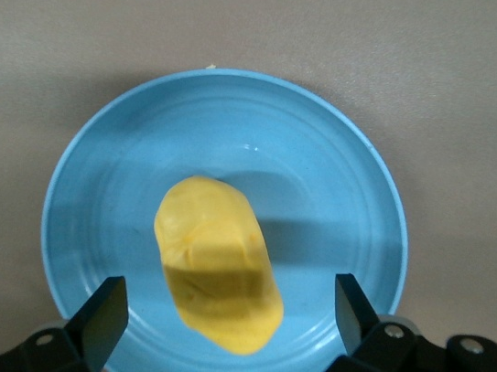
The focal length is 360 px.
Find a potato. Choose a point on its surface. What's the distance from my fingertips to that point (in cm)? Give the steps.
Where the fingertips would meet: pixel (231, 282), depth ≈ 16.4 cm
Potato: pixel (219, 264), depth ≈ 15.7 cm
Forward = object depth − fingertip depth = 15.7 − 16.4 = -0.7 cm
Right of the fingertips ≈ -0.5 cm
Down from the fingertips ≈ -1.1 cm
Total distance = √(forward² + right² + down²) = √((-0.7)² + (-0.5)² + (-1.1)²) = 1.4 cm
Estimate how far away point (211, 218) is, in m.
0.160
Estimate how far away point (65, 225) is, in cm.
19.7
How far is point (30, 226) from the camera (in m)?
0.219
